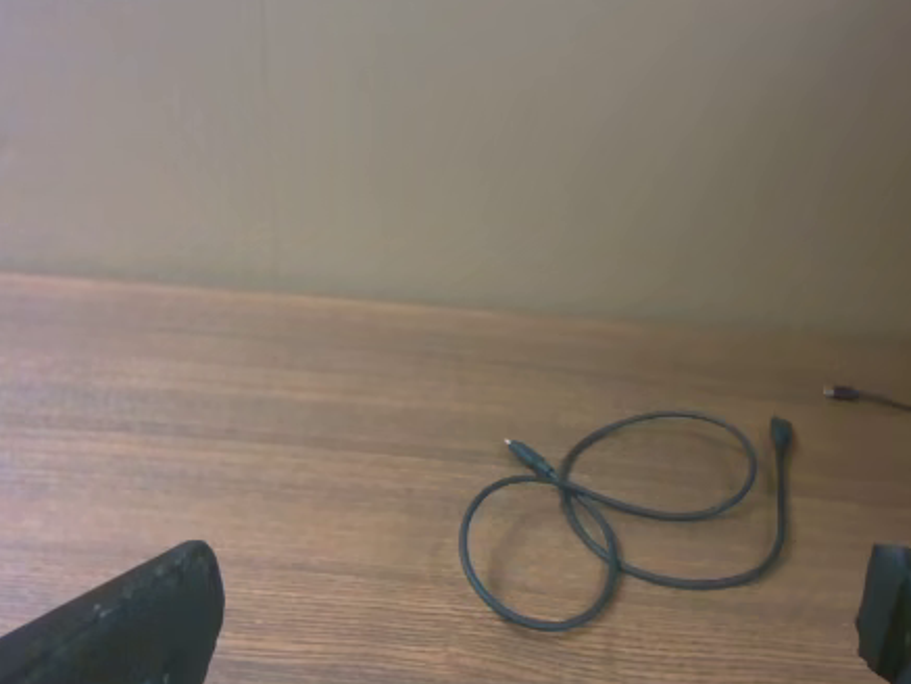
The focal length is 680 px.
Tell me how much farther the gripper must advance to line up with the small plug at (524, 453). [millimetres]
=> Something like 287 millimetres.
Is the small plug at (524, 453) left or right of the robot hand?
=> Left.
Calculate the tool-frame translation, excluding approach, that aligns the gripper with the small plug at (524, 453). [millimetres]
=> The gripper should go 20 millimetres to the left and 179 millimetres down.
